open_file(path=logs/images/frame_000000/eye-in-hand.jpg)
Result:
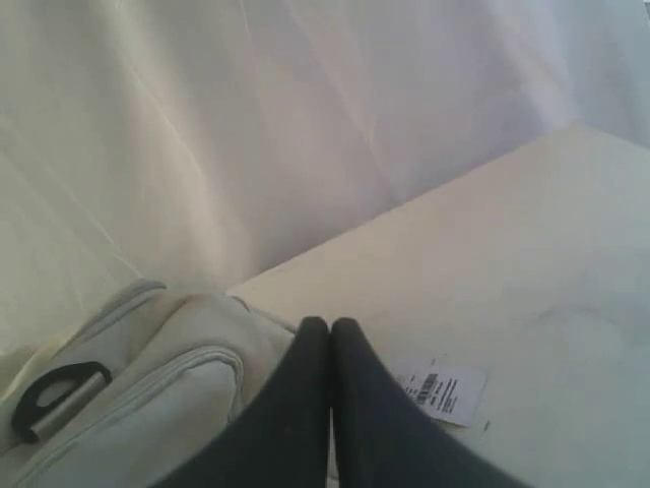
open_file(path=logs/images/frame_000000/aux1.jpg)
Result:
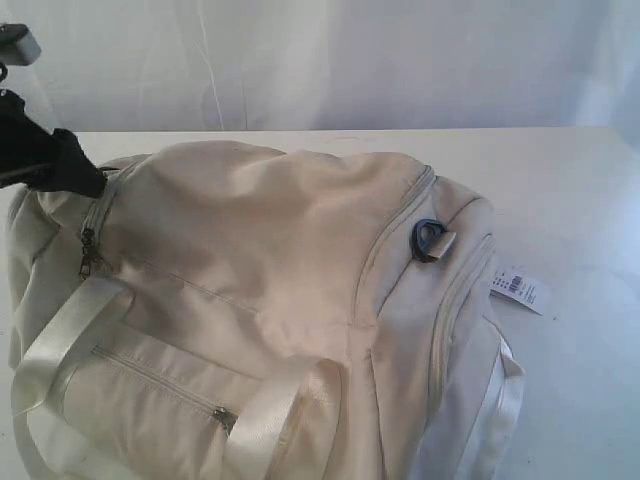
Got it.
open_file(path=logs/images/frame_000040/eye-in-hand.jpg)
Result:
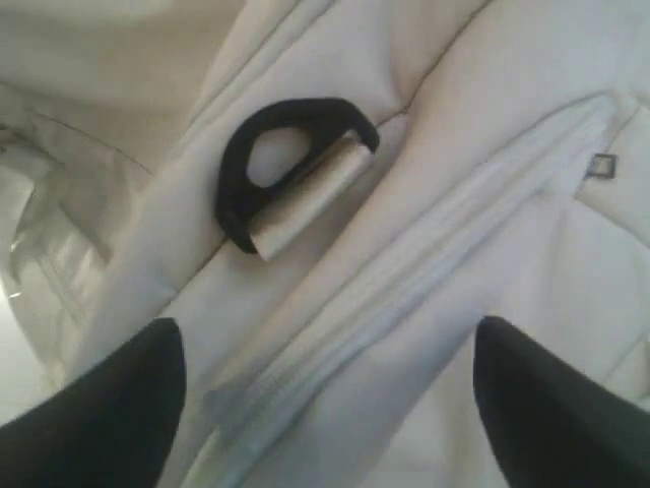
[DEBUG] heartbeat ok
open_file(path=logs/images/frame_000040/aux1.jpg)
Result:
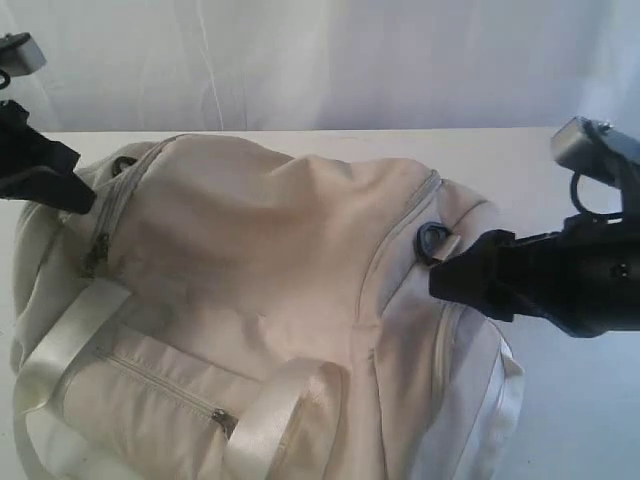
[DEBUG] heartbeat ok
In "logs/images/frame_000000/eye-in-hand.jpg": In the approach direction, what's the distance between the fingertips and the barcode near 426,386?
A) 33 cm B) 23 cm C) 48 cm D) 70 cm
B
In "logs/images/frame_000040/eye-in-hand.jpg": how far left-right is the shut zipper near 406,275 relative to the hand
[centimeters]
2 cm right.
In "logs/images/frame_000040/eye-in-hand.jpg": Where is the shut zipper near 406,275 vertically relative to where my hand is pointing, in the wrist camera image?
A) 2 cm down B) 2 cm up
B
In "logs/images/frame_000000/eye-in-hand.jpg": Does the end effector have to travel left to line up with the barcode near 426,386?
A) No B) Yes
A
